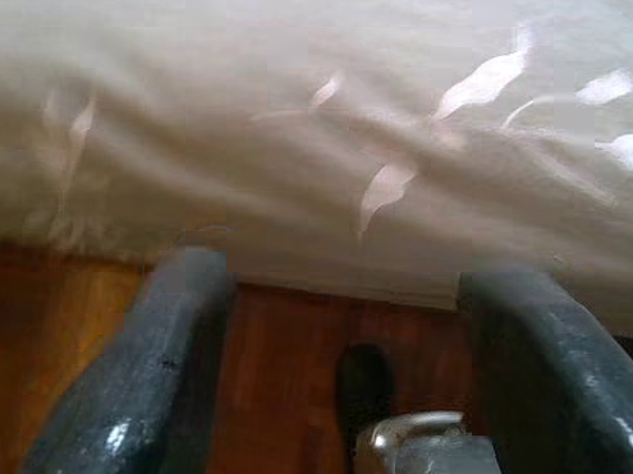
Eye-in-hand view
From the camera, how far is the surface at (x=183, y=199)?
30.4 centimetres.
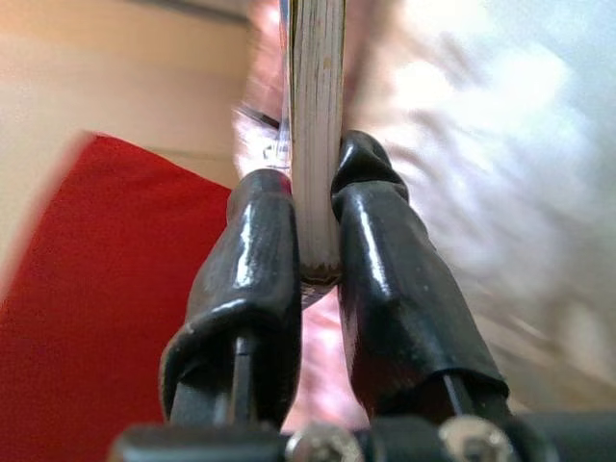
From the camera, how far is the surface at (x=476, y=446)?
5.3 centimetres.
